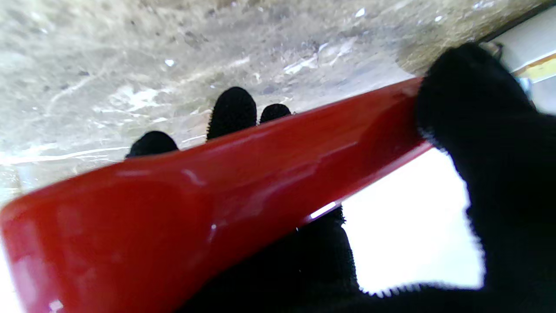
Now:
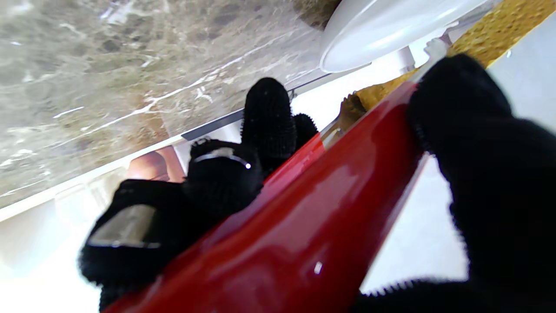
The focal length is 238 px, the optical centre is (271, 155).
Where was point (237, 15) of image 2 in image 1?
[374, 67]
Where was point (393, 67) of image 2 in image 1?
hidden
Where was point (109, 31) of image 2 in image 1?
[277, 79]
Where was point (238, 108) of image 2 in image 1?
hidden
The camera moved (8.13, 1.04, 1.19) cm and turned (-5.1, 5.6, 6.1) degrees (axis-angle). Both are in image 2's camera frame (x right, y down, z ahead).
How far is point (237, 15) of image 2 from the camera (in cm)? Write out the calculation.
Same point in image 1: (374, 67)
Lens distortion: small
With the camera's turn undone = (374, 67) rotated by (5.1, -5.6, -6.1) degrees = (340, 36)
Disparity in x = 340 - 237 = 103 px
Pixels from centre = 340 - 271 = 69 px
Depth = (focal length × move right - pixels from centre × move ahead) / disparity = (238 × 8.13 - 69 × 1.19) / 103 = (1934.94 - 82.11) / 103 = 1852.83 / 103 = 18.0 cm
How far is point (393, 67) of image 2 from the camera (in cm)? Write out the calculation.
Same point in image 1: hidden, so can't triangulate
Estimated depth ≈ 63.7 cm
